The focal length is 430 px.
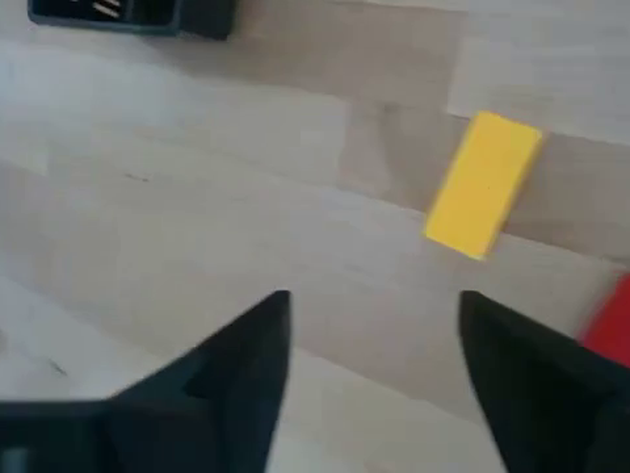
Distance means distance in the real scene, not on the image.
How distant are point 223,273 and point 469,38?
0.616 feet

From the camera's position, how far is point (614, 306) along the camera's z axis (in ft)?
0.52

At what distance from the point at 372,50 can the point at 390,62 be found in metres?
0.01

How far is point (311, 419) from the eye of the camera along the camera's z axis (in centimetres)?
24.3

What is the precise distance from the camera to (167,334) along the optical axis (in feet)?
0.95

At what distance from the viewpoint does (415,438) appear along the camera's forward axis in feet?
0.70

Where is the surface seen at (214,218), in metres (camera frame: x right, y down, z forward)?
(-0.062, -0.011, 0.267)

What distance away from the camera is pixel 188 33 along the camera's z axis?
217 mm

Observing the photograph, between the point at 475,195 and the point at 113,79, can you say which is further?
the point at 113,79

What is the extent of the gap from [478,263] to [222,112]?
17.2cm

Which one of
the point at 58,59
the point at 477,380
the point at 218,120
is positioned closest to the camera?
the point at 477,380

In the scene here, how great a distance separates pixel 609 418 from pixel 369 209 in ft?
0.56

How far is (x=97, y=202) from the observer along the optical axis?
316 millimetres

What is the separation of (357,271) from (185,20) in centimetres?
15.3

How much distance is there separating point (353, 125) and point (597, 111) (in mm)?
112

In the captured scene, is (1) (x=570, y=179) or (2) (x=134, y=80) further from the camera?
(2) (x=134, y=80)

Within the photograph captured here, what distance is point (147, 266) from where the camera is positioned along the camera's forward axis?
296mm

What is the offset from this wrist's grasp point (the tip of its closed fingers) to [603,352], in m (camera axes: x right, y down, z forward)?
(0.098, 0.029, 0.052)

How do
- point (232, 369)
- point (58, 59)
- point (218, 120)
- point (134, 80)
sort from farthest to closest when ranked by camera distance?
1. point (58, 59)
2. point (134, 80)
3. point (218, 120)
4. point (232, 369)

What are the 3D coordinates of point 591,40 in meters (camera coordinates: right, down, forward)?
(0.117, -0.083, 0.169)

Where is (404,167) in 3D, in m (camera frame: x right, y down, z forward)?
(0.045, -0.035, 0.210)

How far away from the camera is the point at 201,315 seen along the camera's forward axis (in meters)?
0.28

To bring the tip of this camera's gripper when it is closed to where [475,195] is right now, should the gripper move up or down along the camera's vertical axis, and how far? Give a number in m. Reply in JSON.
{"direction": "up", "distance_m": 0.035}

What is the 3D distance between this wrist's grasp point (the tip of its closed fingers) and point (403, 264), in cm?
10.8

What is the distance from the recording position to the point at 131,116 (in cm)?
29.4

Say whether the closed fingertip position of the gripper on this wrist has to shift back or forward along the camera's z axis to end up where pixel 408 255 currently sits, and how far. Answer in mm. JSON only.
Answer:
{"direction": "forward", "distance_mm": 103}

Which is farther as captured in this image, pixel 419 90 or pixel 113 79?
pixel 113 79
